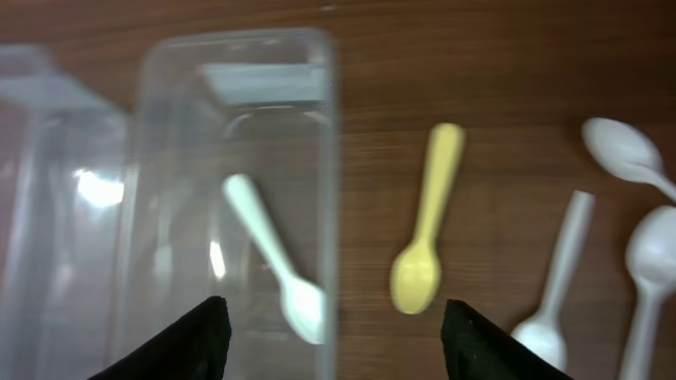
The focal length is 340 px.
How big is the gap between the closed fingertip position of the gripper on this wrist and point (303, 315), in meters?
0.198

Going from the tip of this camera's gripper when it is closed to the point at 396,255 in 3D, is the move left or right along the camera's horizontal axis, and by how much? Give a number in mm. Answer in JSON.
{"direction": "right", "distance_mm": 52}

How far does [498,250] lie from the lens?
275mm

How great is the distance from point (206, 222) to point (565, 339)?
12.17 inches

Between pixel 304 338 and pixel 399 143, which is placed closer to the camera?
pixel 304 338

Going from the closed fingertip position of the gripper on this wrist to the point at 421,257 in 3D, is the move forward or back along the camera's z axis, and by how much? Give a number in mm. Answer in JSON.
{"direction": "forward", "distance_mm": 179}

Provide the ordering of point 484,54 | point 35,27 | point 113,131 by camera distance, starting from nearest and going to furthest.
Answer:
point 484,54, point 113,131, point 35,27

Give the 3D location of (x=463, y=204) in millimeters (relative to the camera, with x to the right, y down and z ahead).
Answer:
(107, 13, 285)

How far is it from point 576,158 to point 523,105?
0.200 feet

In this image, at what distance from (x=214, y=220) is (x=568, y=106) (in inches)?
12.68

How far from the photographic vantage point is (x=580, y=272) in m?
0.265

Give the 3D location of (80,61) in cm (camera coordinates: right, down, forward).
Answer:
(-26.9, -13.5, 35.9)

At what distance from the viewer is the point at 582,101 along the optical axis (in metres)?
0.285

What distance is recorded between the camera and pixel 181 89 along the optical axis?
10.43 inches

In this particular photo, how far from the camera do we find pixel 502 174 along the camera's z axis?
0.932 feet

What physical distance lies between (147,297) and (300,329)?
5.74 inches

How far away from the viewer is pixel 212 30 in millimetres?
343

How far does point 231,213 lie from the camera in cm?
30.9

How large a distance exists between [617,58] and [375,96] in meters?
0.205

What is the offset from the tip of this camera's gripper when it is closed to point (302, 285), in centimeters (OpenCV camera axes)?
(-2.6, 4.5, 18.7)

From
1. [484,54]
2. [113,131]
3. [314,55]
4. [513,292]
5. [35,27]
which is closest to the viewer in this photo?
[314,55]

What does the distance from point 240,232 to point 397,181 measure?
0.479ft

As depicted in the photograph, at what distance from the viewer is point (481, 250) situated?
0.277 meters

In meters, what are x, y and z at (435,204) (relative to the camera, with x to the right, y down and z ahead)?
(0.083, 0.013, 0.283)

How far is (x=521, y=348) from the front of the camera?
66mm

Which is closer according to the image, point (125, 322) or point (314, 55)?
point (314, 55)

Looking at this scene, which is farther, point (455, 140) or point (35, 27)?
point (35, 27)
